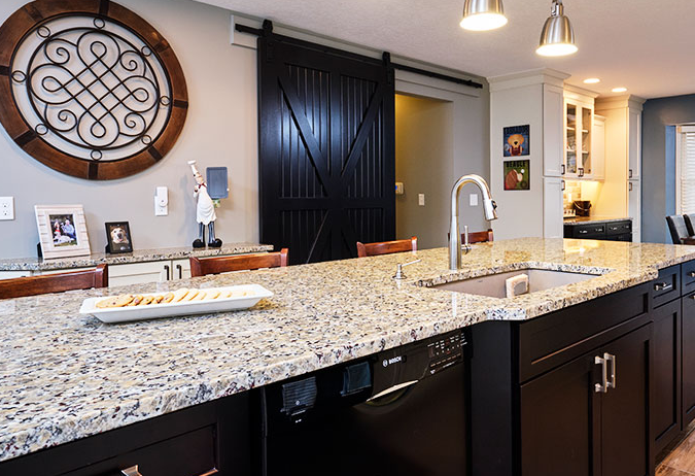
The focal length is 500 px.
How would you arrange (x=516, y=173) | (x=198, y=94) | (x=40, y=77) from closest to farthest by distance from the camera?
1. (x=40, y=77)
2. (x=198, y=94)
3. (x=516, y=173)

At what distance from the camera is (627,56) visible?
4.30m

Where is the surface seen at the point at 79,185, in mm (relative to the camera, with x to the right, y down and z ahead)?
(-1510, -305, 3050)

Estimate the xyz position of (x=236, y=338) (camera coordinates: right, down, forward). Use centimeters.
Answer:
(-22, 20, 105)

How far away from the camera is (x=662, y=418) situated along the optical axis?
206 cm

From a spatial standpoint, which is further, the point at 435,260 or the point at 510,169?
the point at 510,169

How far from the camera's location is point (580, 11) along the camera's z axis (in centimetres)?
326

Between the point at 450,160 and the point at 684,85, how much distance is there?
2981 mm

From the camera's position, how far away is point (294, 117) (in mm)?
3851

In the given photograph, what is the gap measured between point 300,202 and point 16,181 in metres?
1.73

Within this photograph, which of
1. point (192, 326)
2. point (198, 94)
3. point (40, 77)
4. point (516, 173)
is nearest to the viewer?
point (192, 326)

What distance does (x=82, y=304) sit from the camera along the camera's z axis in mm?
1317

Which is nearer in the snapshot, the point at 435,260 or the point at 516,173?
the point at 435,260

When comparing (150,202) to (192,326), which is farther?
(150,202)

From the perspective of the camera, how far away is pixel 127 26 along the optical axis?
311 centimetres

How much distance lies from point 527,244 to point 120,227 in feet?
7.74

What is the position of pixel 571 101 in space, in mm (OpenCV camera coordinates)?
(2606, -1583, 5526)

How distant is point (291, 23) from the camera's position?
373 cm

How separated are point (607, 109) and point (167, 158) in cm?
564

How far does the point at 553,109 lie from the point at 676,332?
362 centimetres

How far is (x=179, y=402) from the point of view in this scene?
78 cm

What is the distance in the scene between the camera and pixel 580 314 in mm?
1457

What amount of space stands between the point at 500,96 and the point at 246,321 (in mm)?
4961
